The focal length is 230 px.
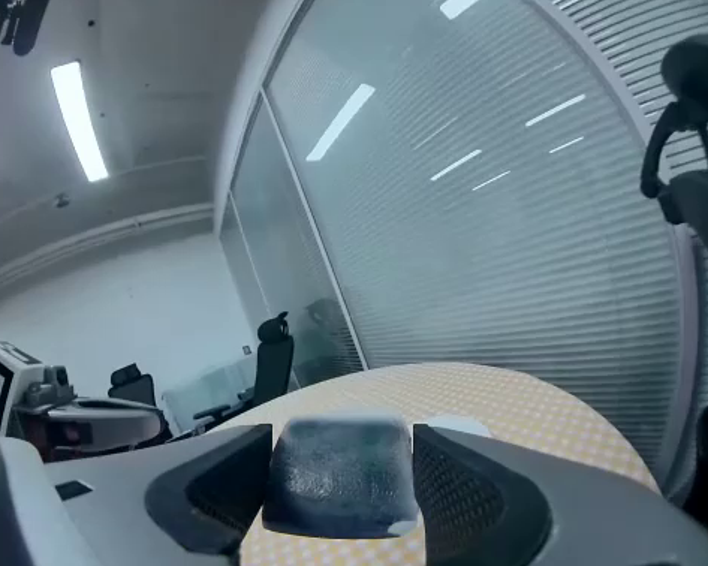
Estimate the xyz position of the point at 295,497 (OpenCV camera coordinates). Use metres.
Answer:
(-0.022, 0.083, 0.063)

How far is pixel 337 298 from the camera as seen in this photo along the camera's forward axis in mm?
1080

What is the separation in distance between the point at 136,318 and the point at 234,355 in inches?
51.74

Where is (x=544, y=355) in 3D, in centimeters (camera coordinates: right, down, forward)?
(48.0, 16.5, 45.8)

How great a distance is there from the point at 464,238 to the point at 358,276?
18.12 inches

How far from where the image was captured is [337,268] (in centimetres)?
102.4

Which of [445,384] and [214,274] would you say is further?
[214,274]

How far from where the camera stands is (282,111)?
1.036 meters

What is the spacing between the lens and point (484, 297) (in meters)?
0.566

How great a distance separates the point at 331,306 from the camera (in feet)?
3.732

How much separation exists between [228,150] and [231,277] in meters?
1.578

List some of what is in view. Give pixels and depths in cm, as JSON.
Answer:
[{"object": "small dark grey block", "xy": [342, 478], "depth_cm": 7.1}]

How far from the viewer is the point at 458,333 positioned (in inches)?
25.38

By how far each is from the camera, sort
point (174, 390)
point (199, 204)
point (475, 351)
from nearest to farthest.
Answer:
point (475, 351) → point (174, 390) → point (199, 204)

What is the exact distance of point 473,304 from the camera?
1.942 feet

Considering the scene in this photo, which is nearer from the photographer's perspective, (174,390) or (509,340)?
(509,340)

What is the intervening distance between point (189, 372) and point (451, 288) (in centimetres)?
291.0

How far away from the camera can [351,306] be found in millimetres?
1019
